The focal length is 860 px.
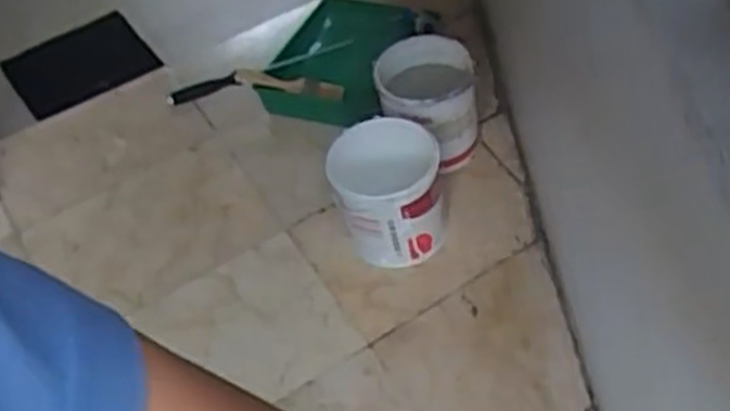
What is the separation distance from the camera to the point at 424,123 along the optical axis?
152.1cm

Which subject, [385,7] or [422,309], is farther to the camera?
[385,7]

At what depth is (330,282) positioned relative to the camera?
59.73 inches

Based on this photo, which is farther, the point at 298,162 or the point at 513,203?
the point at 298,162

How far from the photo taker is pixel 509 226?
153.5 cm

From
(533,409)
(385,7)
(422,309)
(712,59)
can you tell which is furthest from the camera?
(385,7)

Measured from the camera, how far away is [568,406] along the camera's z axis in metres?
1.290

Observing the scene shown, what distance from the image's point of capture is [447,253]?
4.993ft

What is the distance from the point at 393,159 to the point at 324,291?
257 millimetres

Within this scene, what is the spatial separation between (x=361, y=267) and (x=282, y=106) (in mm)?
406

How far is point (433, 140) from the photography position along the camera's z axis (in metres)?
1.492

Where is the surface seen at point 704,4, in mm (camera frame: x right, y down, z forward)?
(268, -160, 651)

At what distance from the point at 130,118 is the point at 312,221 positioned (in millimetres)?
478

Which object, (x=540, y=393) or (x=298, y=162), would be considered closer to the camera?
(x=540, y=393)

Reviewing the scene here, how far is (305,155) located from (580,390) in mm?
737

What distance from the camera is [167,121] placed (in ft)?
5.987

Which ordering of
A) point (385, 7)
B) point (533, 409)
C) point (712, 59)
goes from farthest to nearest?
point (385, 7), point (533, 409), point (712, 59)

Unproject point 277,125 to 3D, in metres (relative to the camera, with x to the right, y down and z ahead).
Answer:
(-0.168, -0.159, 1.759)

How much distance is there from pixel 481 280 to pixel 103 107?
89.3 cm

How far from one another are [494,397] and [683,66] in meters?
0.821

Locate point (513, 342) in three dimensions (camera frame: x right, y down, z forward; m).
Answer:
(0.242, 0.222, 1.378)

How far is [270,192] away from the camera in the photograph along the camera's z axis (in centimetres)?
176.8

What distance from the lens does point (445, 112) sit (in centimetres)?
153.1
